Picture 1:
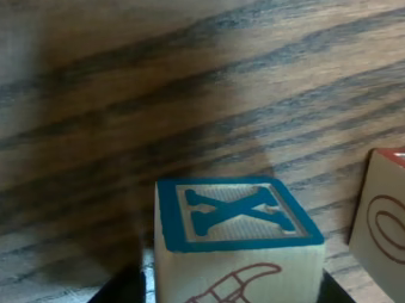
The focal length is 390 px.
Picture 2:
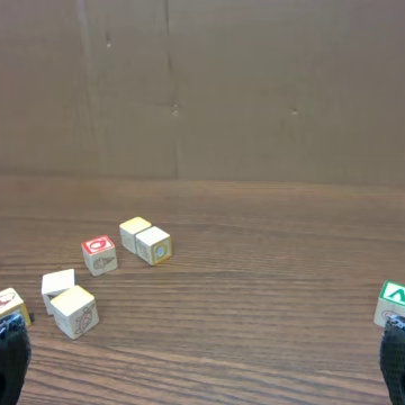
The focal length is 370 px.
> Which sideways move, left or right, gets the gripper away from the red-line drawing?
right
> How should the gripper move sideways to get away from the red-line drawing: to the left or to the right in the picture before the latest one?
left
